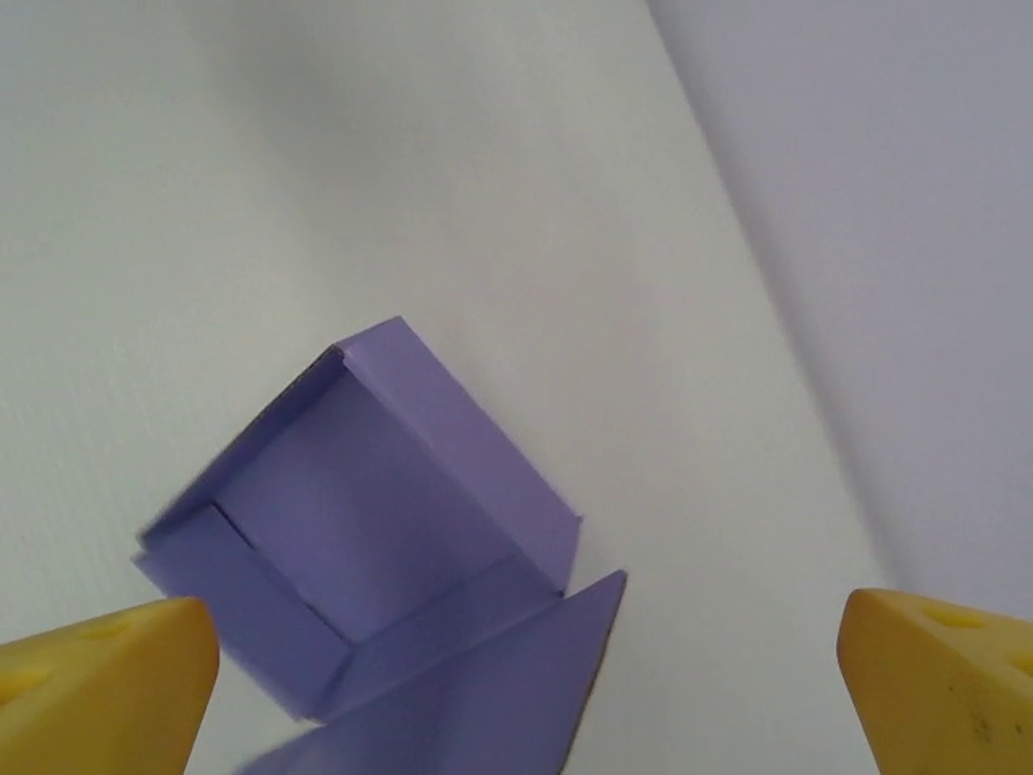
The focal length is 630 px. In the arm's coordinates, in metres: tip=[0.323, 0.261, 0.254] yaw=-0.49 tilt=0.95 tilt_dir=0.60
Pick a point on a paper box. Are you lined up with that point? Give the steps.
Paper box: pixel (355, 533)
Where the gripper would land, going straight down: (246, 623)
Gap right in the image ≈ 0.045 m
Gap up in the image ≈ 0.041 m
Image right, in the arm's axes = (cos(yaw), sin(yaw)) = (cos(-0.49), sin(-0.49)) = (0.882, -0.471)
Image up, in the arm's axes = (-sin(yaw), cos(yaw)) = (0.471, 0.882)
Move = gap right × image right + gap up × image up = 0.045 × (0.882, -0.471) + 0.041 × (0.471, 0.882) = (0.059, 0.015) m
New position = tip + move = (0.323, 0.261) + (0.059, 0.015) = (0.382, 0.276) m
Distance to move = √(0.059² + 0.015²) = 0.061 m
Lined up (within 0.02 m)? 0.061 ≥ 0.02, so no
